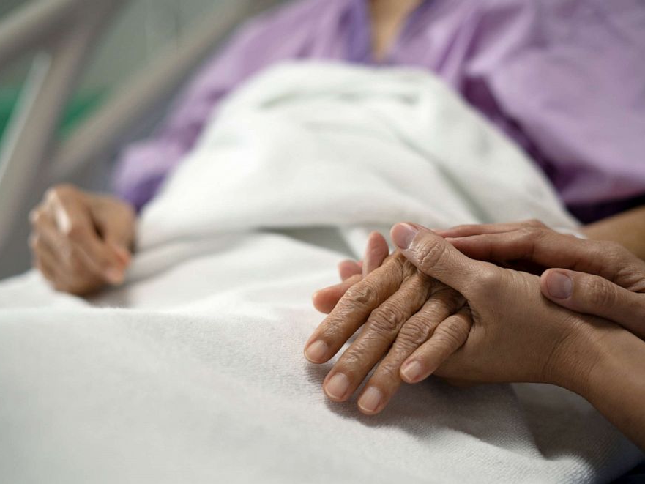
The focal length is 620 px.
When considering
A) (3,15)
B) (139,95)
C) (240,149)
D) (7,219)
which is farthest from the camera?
(3,15)

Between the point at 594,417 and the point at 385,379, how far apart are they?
0.21m

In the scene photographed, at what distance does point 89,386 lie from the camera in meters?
0.40

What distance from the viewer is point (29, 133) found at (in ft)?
3.76

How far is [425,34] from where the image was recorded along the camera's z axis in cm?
110

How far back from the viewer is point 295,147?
2.58 feet

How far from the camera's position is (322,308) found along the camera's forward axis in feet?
1.80

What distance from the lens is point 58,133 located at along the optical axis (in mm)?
1284

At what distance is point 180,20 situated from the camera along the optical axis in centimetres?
201

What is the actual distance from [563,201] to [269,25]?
0.72 meters

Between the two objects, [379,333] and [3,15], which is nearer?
[379,333]

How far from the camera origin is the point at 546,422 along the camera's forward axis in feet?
1.81

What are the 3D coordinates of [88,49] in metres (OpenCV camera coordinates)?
(-0.45, -0.38, 1.20)

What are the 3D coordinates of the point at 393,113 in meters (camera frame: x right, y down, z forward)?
(0.10, -0.18, 0.84)

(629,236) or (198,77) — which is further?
(198,77)

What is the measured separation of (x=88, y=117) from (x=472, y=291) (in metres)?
1.09

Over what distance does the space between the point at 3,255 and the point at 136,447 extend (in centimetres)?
91

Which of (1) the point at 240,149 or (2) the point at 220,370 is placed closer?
(2) the point at 220,370

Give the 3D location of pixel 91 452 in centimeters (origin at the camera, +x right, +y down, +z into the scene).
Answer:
(-14, 13, 37)

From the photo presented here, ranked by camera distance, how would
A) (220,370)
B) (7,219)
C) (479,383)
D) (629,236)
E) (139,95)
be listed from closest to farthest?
(220,370) < (479,383) < (629,236) < (7,219) < (139,95)

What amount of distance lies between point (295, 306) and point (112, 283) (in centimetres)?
31

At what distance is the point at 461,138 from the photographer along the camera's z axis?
0.79m

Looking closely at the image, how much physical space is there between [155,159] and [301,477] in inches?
36.2
